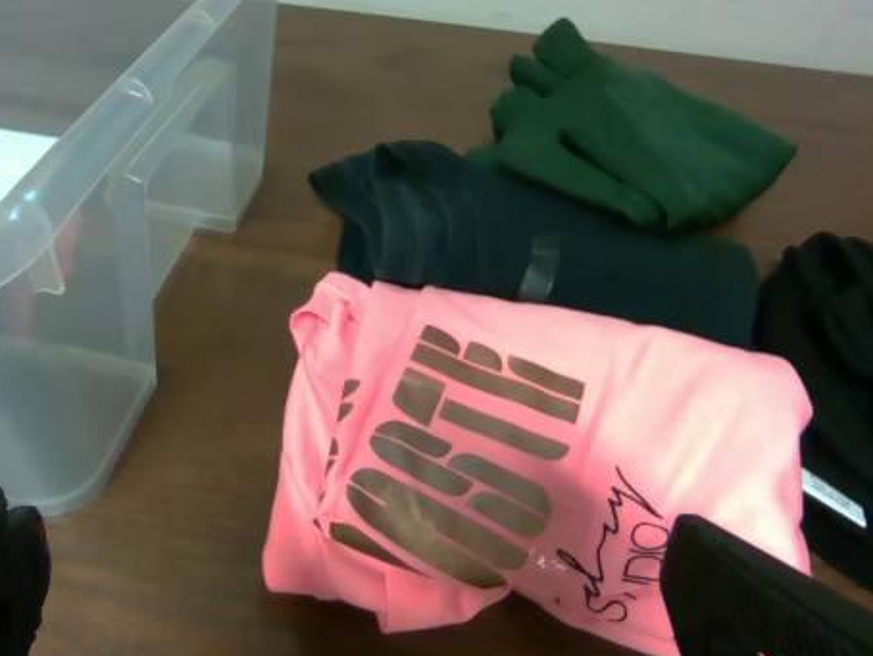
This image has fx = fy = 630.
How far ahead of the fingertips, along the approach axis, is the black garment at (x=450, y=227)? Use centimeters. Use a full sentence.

For the fingertips to be even with the black garment at (x=450, y=227), the arm must advance 21.4 cm.

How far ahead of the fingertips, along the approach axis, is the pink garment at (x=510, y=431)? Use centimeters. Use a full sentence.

For the fingertips to be even with the pink garment at (x=510, y=431), the arm must advance 10.4 cm.

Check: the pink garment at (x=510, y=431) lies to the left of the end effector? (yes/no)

No

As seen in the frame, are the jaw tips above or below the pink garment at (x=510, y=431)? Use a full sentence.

In the frame, the jaw tips are below the pink garment at (x=510, y=431).

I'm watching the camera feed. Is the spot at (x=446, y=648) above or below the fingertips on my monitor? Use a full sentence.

The spot at (x=446, y=648) appears below the fingertips in the shot.

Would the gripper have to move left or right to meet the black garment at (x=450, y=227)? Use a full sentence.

Compared with the jaws, the black garment at (x=450, y=227) is off to the right.

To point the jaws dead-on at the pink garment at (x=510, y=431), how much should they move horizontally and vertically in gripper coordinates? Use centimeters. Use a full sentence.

The sideways and vertical offset from the gripper's axis to the pink garment at (x=510, y=431) is 5.2 cm to the right and 4.5 cm down.

